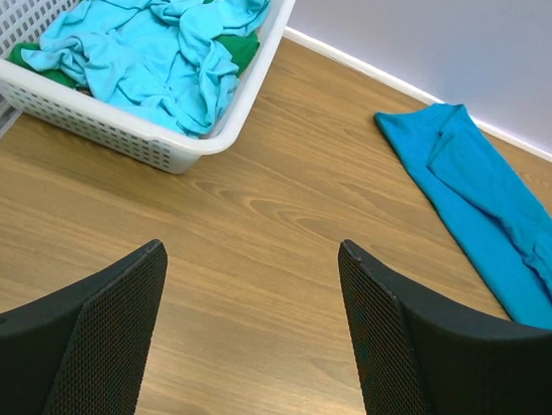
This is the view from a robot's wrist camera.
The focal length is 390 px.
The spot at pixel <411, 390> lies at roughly 77 millimeters from the camera.
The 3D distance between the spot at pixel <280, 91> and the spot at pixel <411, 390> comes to 504 millimeters.
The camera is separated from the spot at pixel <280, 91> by 542 millimeters.
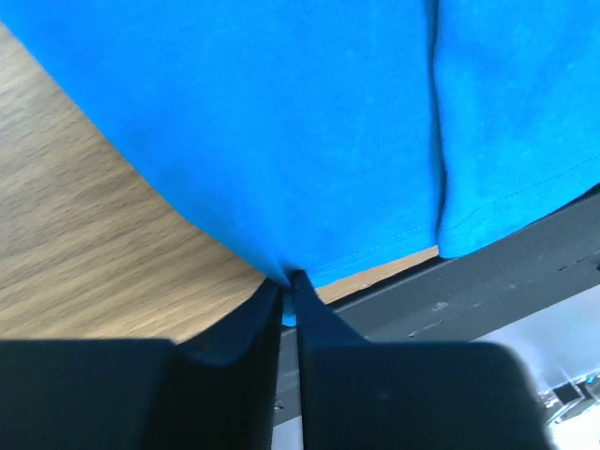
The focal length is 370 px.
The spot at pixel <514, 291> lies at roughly 234 millimeters from the camera.
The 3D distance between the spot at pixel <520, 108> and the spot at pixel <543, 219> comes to 91 millimeters.
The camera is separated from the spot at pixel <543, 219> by 180 millimeters.
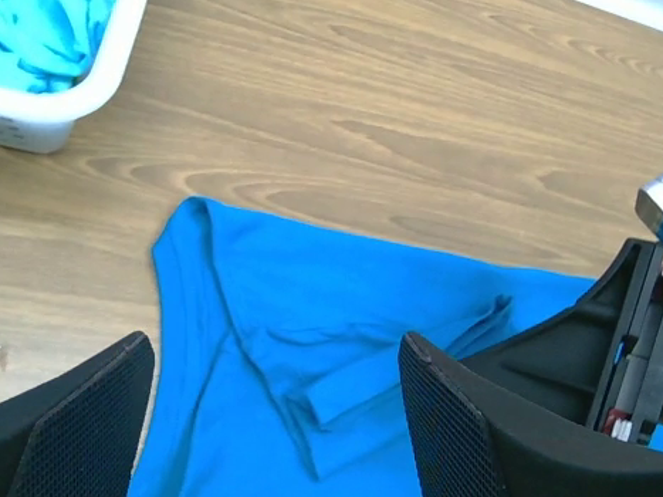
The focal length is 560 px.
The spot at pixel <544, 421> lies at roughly 88 millimeters from the camera.
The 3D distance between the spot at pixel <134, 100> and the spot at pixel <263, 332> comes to 185 millimeters.
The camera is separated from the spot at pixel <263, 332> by 344 millimeters.
